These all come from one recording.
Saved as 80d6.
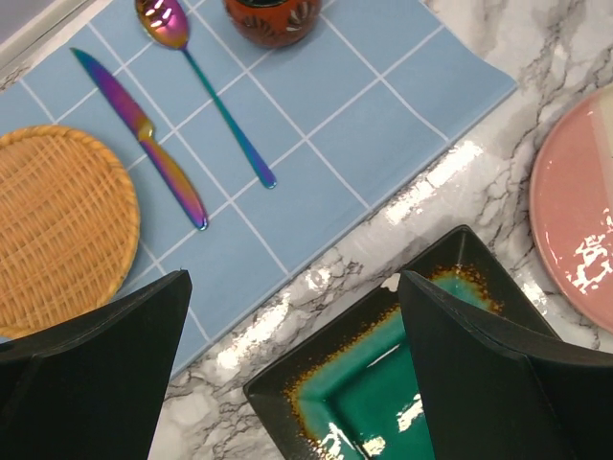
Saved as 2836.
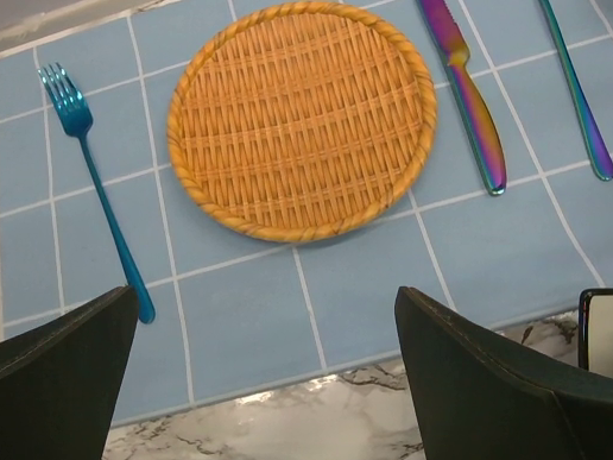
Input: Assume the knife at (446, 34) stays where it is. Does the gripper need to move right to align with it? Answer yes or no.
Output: yes
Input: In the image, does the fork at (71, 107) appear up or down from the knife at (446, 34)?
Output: down
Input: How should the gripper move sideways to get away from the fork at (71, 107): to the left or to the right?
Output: right
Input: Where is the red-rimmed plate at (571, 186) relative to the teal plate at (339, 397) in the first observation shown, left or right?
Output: right
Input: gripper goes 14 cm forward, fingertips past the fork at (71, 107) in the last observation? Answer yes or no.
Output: no
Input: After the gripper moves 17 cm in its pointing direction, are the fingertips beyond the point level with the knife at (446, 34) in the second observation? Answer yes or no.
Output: no
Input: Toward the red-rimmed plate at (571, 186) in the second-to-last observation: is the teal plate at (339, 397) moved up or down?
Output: up
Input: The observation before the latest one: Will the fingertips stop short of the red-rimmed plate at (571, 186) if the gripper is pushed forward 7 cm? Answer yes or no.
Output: yes
